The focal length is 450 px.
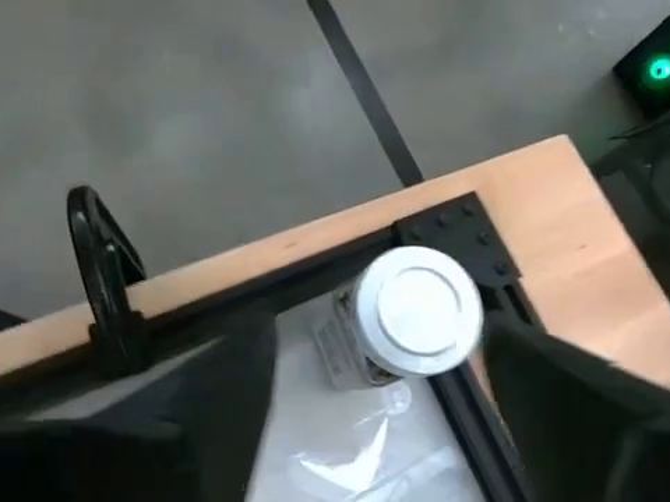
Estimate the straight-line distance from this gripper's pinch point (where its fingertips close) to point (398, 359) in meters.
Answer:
0.04

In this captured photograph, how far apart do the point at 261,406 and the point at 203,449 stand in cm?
2.8

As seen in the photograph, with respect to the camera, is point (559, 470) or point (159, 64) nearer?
point (559, 470)

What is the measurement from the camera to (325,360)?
237 mm

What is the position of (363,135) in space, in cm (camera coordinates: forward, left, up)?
(126.7, -8.0, 32.1)

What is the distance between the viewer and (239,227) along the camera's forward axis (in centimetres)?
111.4

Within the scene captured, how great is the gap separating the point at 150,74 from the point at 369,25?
650 millimetres

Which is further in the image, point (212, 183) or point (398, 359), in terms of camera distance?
point (212, 183)

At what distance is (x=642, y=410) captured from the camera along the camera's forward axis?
0.199 ft

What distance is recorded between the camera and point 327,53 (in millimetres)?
1337

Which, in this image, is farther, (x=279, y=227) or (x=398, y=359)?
(x=279, y=227)

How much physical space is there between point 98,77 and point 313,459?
123.5 centimetres

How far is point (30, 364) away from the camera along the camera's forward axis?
20.8cm

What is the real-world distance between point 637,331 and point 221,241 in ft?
3.06

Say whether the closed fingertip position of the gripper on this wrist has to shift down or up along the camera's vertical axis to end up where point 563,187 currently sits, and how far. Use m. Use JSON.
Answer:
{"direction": "up", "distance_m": 0.064}

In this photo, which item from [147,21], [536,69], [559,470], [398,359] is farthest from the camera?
[536,69]

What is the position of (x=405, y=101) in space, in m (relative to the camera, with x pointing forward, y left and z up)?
(1.295, -0.202, 0.429)

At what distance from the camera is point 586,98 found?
1447 millimetres

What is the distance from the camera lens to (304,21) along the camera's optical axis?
1.36m

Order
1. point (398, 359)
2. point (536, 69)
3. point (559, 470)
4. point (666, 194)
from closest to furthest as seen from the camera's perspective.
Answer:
point (559, 470) → point (398, 359) → point (666, 194) → point (536, 69)

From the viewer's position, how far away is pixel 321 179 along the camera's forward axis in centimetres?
119.9

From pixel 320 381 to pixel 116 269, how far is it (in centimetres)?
11.8

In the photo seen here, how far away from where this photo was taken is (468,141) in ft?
4.24

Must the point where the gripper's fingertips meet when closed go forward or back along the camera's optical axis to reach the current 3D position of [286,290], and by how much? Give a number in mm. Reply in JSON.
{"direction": "forward", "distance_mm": 131}

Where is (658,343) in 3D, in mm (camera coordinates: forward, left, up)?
(297, -215, -62)

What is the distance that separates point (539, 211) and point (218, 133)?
101.7cm

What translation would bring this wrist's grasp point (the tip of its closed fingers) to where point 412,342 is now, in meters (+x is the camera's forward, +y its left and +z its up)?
(0.040, -0.014, -0.011)
